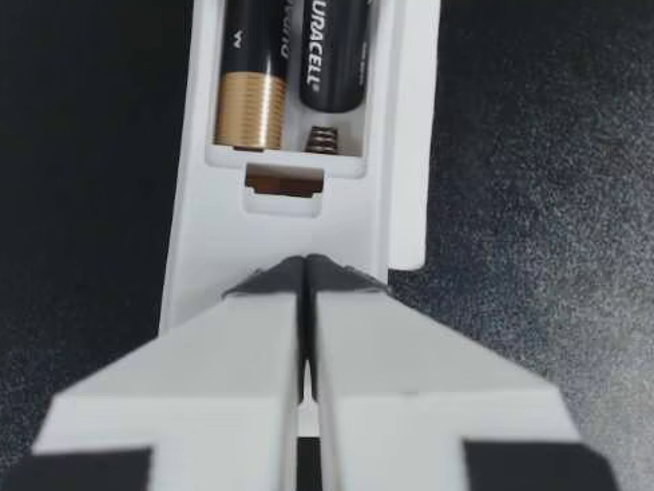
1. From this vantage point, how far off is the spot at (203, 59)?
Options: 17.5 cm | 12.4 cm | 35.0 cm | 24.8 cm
17.5 cm
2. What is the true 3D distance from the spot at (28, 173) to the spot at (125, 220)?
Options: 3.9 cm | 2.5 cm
2.5 cm
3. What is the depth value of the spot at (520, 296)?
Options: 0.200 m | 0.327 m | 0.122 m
0.200 m
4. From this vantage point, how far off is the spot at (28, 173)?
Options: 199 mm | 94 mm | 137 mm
199 mm
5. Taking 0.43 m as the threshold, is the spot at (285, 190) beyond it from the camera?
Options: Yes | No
No
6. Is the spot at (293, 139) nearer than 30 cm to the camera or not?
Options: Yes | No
Yes
